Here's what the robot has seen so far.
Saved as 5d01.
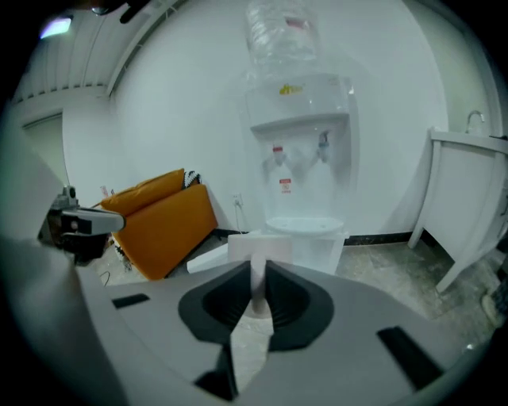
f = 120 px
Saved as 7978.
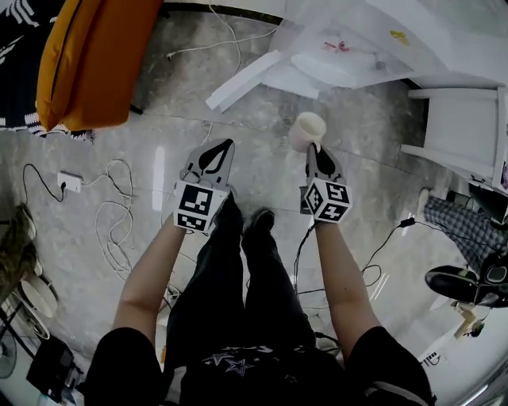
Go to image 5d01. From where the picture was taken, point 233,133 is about 67.2 cm away.
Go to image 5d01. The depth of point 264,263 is 10.7 cm.
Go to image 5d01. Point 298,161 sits 31.0 cm from the camera.
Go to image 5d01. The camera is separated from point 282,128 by 27.0 cm.
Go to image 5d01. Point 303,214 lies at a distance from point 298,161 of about 16.2 cm.
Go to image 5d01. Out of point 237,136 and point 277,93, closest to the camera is point 277,93.
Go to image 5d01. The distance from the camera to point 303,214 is 36.6 cm.
